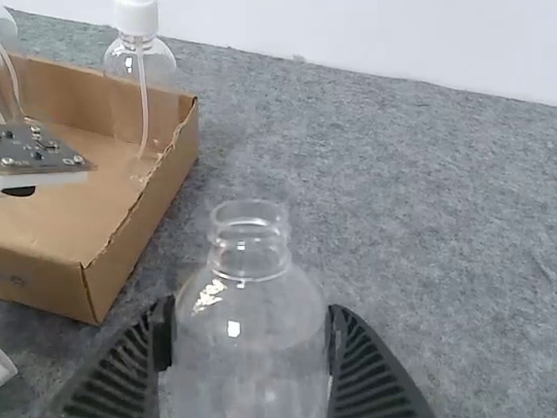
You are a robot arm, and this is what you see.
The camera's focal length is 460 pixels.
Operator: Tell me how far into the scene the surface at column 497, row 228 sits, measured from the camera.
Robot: 40.5 cm
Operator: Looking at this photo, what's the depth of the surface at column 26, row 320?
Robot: 29.4 cm
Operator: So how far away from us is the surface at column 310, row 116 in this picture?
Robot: 48.1 cm
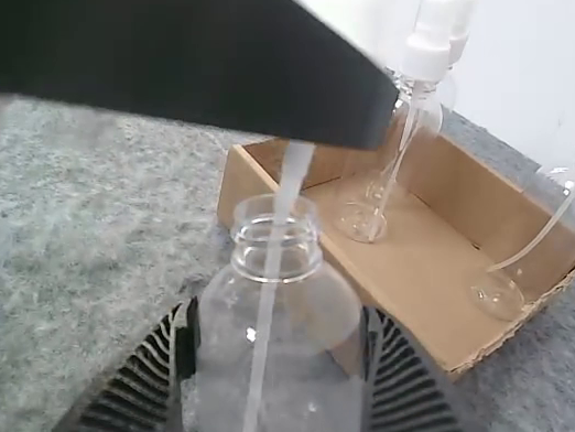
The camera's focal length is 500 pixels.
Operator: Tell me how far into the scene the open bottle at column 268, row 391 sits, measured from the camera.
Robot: 11.8 cm
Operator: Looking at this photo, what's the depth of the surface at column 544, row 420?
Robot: 29.3 cm
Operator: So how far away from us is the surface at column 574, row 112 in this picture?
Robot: 50.6 cm
